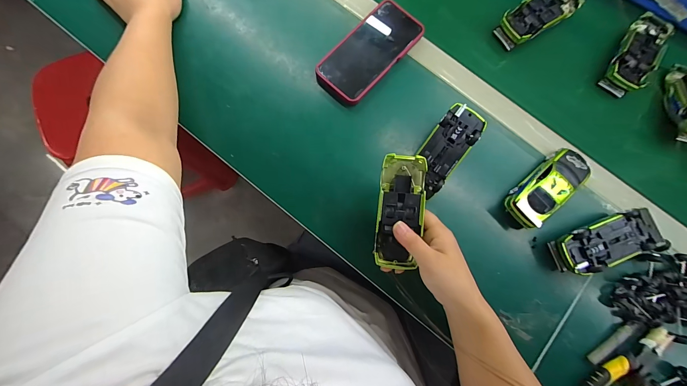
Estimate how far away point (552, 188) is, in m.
0.379
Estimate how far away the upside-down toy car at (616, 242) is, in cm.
39.2
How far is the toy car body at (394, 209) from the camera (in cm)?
35.1
